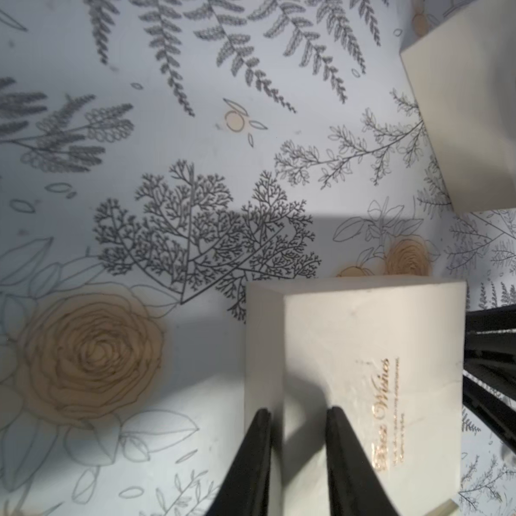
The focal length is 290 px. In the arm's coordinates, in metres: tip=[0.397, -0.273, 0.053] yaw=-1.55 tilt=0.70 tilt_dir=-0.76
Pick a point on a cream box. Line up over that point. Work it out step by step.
Cream box: pixel (490, 67)
Spot straight below the gripper: (293, 419)
Offset right in the picture ≈ 0.095 m
Offset up in the picture ≈ 0.131 m
Picture right, in the arm's axes = (cos(yaw), sin(yaw)) = (cos(-1.55), sin(-1.55)) = (0.021, -1.000)
Picture up, in the arm's axes = (-sin(yaw), cos(yaw)) = (1.000, 0.021)
Move = offset right * picture right + offset up * picture up = 0.095 * (0.021, -1.000) + 0.131 * (1.000, 0.021) = (0.133, -0.092) m
New position = tip + move = (0.397, -0.273) + (0.133, -0.092) = (0.530, -0.365) m
Length of the move = sqrt(0.133^2 + (-0.092)^2) = 0.162 m
Already lined up (within 0.02 m)? 0.162 >= 0.02, so no
